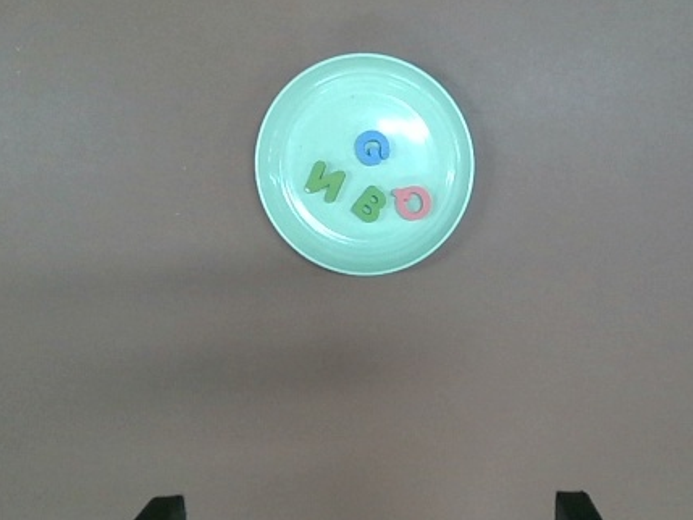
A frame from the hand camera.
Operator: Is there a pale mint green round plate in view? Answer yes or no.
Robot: yes
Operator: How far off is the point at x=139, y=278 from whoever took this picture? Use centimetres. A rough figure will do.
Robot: 64
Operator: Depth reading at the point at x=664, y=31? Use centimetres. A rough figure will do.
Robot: 54
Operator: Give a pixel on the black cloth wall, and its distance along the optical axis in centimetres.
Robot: no black cloth wall in view
